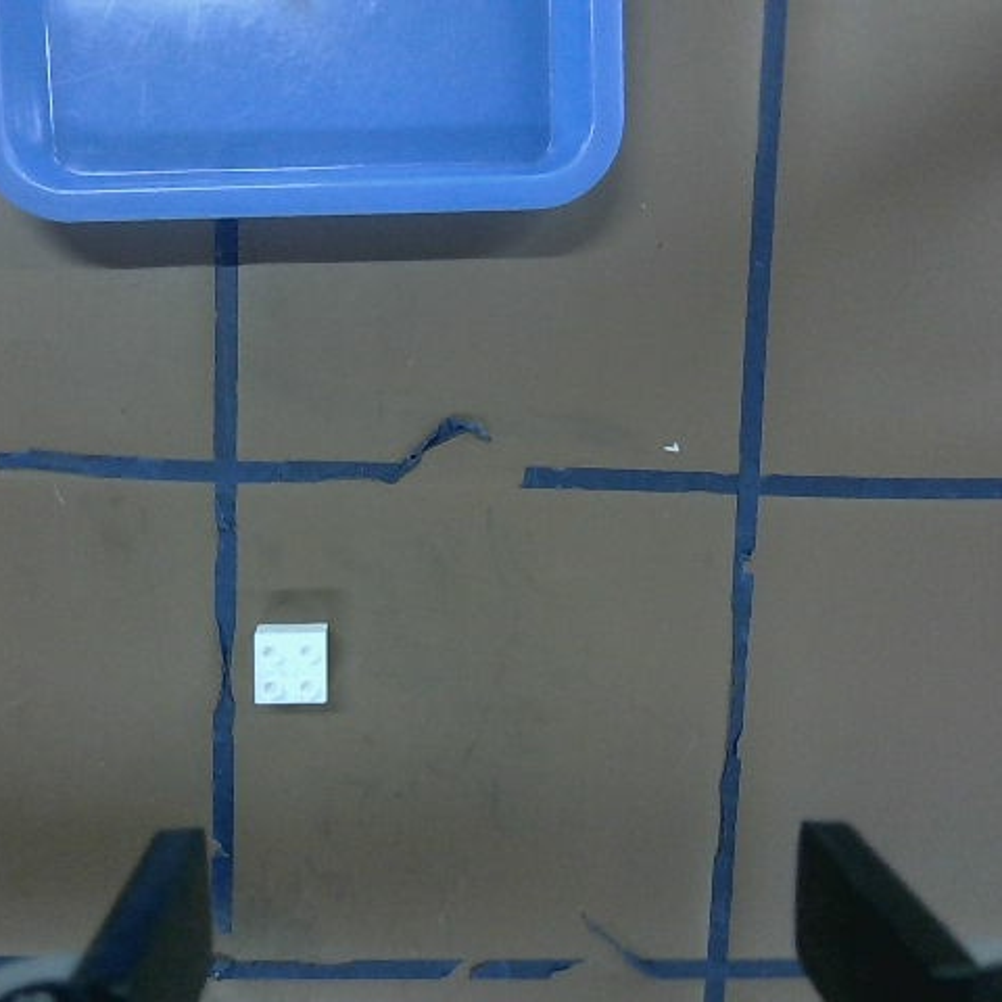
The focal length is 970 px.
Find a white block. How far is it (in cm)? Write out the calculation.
Location: (289, 648)
Opposite edges: (291, 625), (291, 704)
Apparent span = 704 - 625 = 79 px
Actual span ≈ 3.5 cm
Distance = focal length · actual span / apparent span = 970 · 3.5 / 79 = 43.0 cm
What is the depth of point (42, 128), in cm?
41.5
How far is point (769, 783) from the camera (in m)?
0.46
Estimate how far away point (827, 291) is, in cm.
44.1
